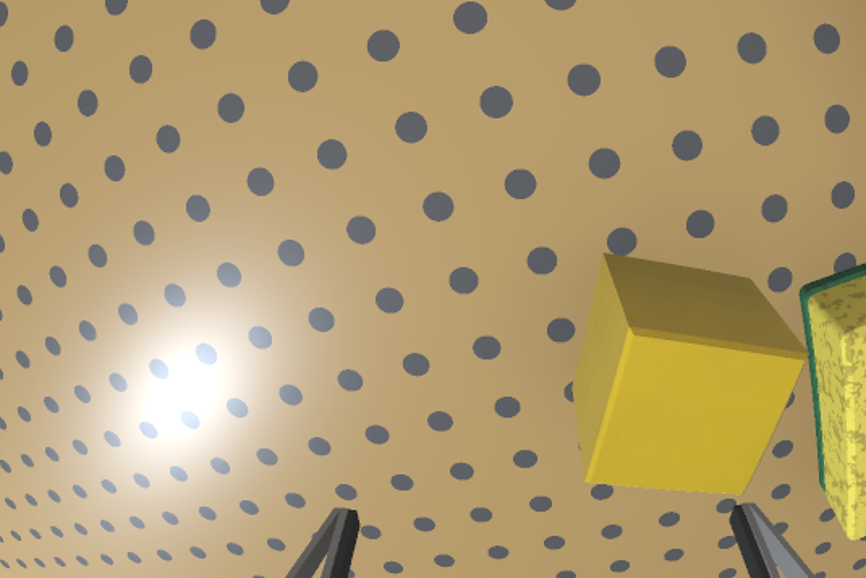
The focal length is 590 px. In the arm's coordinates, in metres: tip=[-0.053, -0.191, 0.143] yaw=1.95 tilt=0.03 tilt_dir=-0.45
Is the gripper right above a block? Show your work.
Block: at (680, 378)
Going straight down, the gripper lands at: (539, 355)
Error right in the image ≈ 0.030 m
Error up in the image ≈ 0.022 m (as if seen from straight overhead; perspective puts the point's pixel below the landing spot)
Image right, in the arm's axes = (cos(yaw), sin(yaw)) = (cos(1.95), sin(1.95)) = (-0.370, 0.929)
Image up, in the arm's axes = (-sin(yaw), cos(yaw)) = (-0.929, -0.370)
Move = error right * image right + error up * image up = 0.030 * (-0.370, 0.929) + 0.022 * (-0.929, -0.370) = (-0.032, 0.020) m
Goal = tip + move = (-0.053, -0.191) + (-0.032, 0.020) = (-0.085, -0.171) m
Length of the move = sqrt((-0.032)^2 + 0.020^2) = 0.038 m
Lined up (within 0.02 m)? 0.038 >= 0.02, so no
